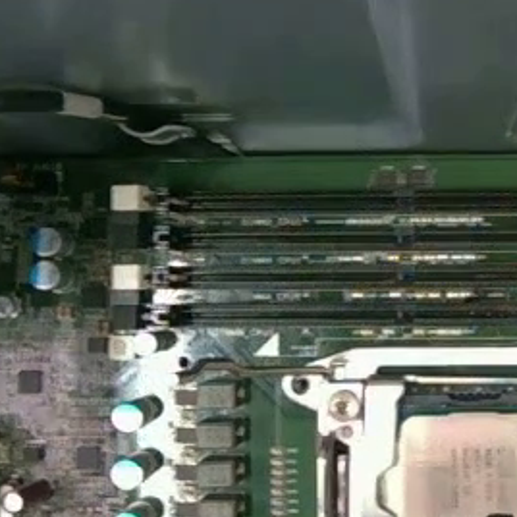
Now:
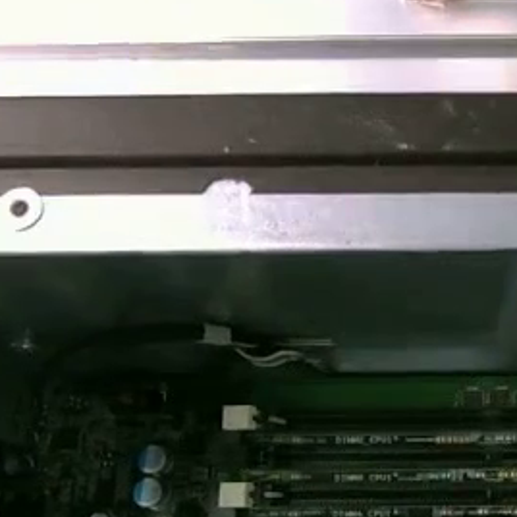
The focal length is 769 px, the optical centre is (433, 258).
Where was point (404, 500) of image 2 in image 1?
[313, 283]
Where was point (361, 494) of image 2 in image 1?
[269, 277]
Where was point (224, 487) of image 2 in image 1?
[117, 268]
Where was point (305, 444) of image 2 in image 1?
[208, 226]
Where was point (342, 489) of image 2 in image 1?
[248, 271]
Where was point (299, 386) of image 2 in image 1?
[202, 166]
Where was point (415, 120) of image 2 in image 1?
moved
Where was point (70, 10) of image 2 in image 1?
out of view
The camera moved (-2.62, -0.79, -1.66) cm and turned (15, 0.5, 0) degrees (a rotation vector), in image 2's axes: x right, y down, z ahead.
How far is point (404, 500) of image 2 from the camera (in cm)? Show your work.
In image 1: (313, 283)
Lens distortion: small
Corrected for the turn = (313, 283) rotated by (-15, -0.5, 0) degrees = (301, 491)
Disparity in x = 301 − 404 = -103 px
Pixels from centre = 301 − 433 = -132 px
Depth = (focal length × move right − pixels from centre × move ahead) / disparity = (769 × (-2.62) − (-132) × (-1.66)) / (-103) = (-2014.78 − 219.12) / (-103) = -2233.9 / (-103) = 21.7 cm
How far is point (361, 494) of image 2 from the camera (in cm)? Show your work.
In image 1: (269, 277)
Lens distortion: small
Corrected for the turn = (269, 277) rotated by (-15, -0.5, 0) degrees = (255, 485)
Disparity in x = 255 − 361 = -106 px
Pixels from centre = 255 − 433 = -178 px
Depth = (focal length × move right − pixels from centre × move ahead) / disparity = (769 × (-2.62) − (-178) × (-1.66)) / (-106) = (-2014.78 − 295.48) / (-106) = -2310.26 / (-106) = 21.8 cm
